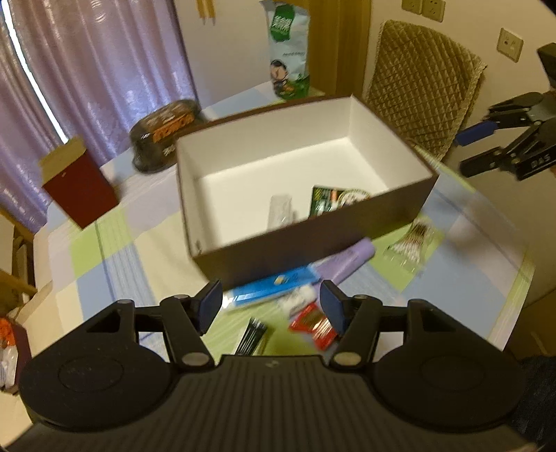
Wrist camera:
Less than 6 in between the lens and the purple tube near x=348, y=261? no
Quick one: depth of the blue tube near x=271, y=289? 13 in
Depth estimate for the brown box near x=313, y=240, please. 12 in
How far is the red packet near x=313, y=325 located from the brown box near x=313, y=240? 4 in
Next, the distance between the cotton swab packet near x=412, y=243 and the quilted chair near x=420, y=87. 29 in
As seen in the photo, which lies farther from the camera: the surface at x=114, y=66 or the red packet near x=313, y=325? the surface at x=114, y=66
